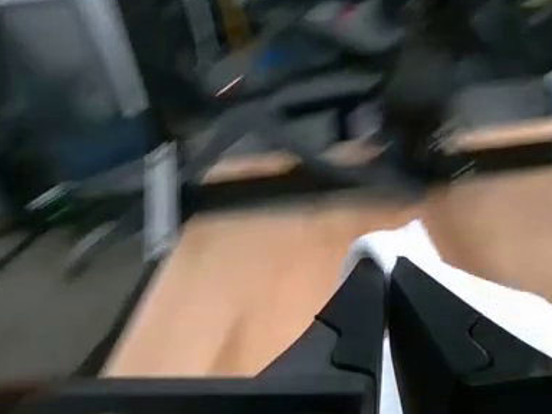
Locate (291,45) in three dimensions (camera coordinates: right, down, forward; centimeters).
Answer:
(4.9, -48.9, 140.6)

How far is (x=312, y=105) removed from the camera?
0.986 meters

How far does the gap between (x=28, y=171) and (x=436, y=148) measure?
0.617 metres

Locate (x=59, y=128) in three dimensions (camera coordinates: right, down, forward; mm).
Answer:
(-1013, -375, 2376)

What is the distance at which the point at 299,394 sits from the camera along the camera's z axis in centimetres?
3.5

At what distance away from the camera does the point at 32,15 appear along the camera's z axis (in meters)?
2.297

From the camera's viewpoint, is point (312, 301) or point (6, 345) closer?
point (312, 301)

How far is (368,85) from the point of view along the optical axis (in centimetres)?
97.7

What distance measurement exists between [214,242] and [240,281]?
4.25 inches

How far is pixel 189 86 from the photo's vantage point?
655mm

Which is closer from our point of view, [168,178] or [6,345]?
[168,178]

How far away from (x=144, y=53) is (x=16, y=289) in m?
2.034

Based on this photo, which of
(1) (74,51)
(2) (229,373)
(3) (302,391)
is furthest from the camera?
(1) (74,51)

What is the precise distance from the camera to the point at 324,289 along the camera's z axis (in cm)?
52.3

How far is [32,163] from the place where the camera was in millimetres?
762

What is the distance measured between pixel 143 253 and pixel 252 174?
0.225m

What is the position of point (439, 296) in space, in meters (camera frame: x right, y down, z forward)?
(0.029, 0.016, 0.079)

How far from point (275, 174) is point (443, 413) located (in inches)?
28.54

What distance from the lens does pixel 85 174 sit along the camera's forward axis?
2192 millimetres

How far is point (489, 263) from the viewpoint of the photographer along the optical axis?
0.498m

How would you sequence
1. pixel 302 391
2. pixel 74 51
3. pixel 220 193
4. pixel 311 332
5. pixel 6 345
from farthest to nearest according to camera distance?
pixel 74 51 → pixel 6 345 → pixel 220 193 → pixel 311 332 → pixel 302 391

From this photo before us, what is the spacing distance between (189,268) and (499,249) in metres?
0.383
